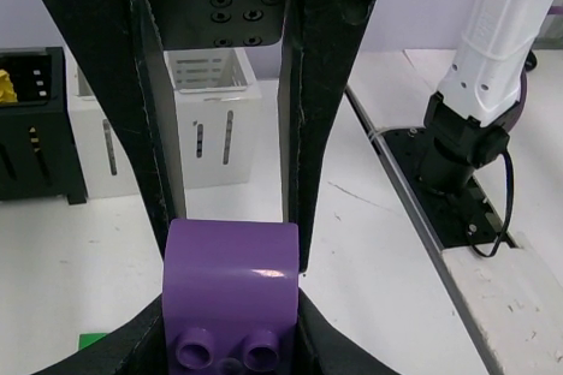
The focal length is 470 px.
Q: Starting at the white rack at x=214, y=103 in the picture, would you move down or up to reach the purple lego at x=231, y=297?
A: down
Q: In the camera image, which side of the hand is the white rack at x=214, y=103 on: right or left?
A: left
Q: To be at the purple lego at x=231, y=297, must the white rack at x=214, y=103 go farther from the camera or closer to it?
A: closer
